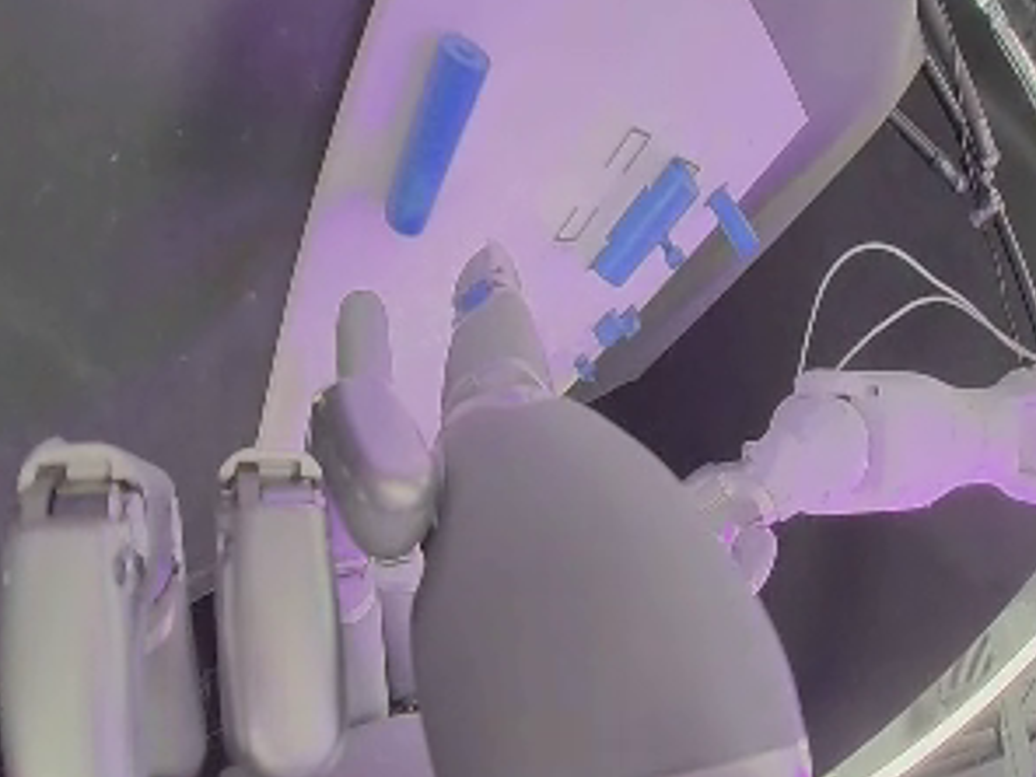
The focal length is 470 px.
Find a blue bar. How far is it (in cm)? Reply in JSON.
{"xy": [460, 71], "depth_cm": 10.2}
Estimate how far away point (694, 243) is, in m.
0.363
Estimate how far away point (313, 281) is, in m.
0.152
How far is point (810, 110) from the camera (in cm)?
28.2
